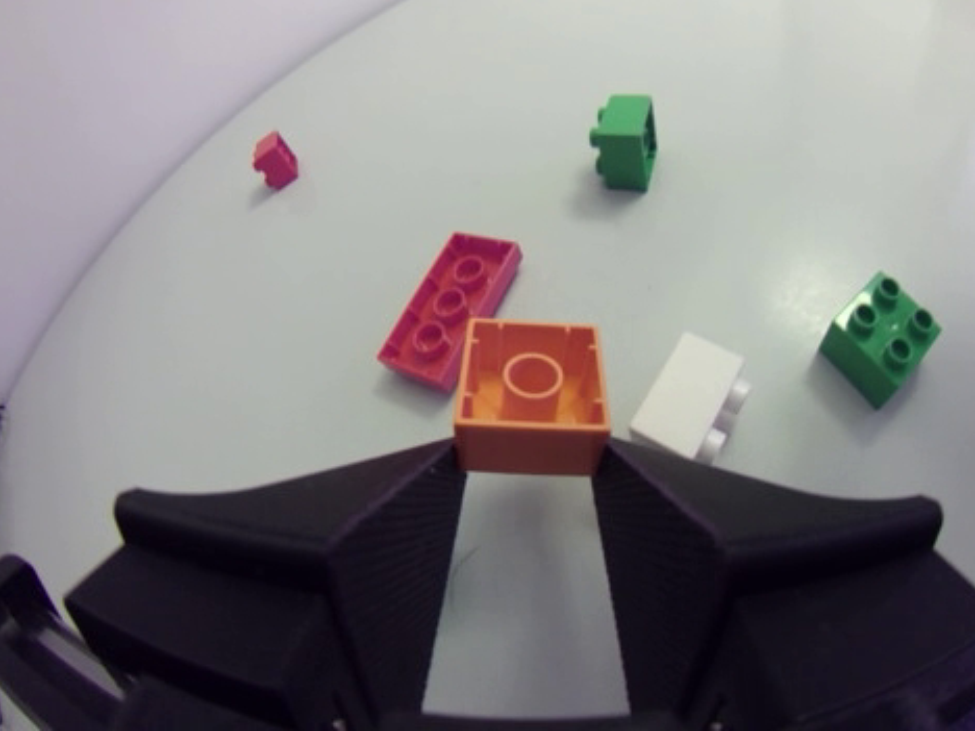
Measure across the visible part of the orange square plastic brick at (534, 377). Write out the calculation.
Physical span ≈ 3.7 cm
Edge pixels: (529, 471), (538, 323)
Span in pixels = √((538 − 529)² + (471 − 323)²) = 148 px
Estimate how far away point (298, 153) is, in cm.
31.8
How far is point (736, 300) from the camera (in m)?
0.159
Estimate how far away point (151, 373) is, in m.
0.237
